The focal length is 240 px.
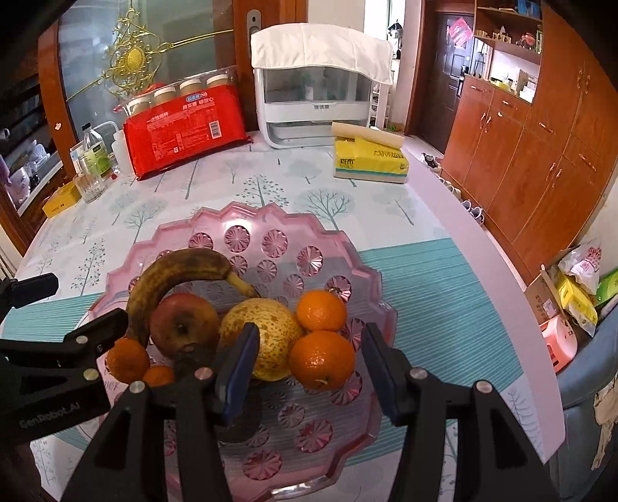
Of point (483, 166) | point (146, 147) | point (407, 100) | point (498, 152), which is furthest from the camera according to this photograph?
point (407, 100)

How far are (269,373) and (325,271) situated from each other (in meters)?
0.103

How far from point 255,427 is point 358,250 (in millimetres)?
230

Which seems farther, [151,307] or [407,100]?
[407,100]

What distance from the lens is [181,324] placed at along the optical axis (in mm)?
167

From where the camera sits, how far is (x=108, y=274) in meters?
0.178

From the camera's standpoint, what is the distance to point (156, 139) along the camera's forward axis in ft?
1.262

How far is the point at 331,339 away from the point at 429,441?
105 millimetres

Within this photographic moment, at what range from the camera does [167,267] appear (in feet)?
0.637

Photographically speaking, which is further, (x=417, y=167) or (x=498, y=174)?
(x=498, y=174)

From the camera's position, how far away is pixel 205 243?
0.241 m

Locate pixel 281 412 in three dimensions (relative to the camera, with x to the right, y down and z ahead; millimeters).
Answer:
(-22, 116, 160)

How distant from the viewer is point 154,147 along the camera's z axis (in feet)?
1.287

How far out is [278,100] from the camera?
15.23 inches

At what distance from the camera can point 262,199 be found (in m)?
0.360

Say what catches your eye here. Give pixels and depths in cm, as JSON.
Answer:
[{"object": "pink scalloped fruit tray", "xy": [309, 247], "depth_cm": 22.8}, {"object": "red apple", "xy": [182, 324], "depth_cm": 16.7}, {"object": "browned banana", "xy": [174, 270], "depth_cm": 19.7}, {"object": "speckled yellow pear", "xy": [270, 328], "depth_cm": 16.1}]

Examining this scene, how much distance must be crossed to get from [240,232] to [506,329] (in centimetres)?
34.8

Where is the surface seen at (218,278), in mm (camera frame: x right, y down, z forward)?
(-91, 13, 223)
